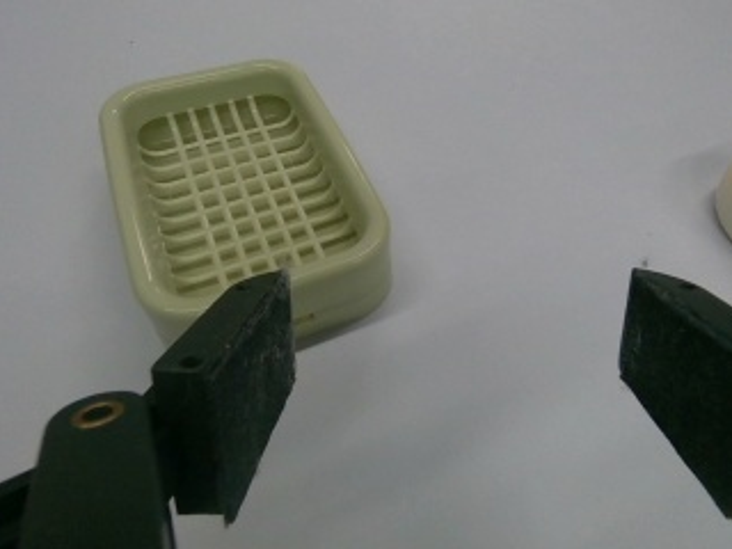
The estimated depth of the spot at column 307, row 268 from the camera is 16.0 centimetres.
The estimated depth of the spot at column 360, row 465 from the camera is 15.6 centimetres.
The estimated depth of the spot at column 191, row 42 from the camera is 28.7 centimetres.
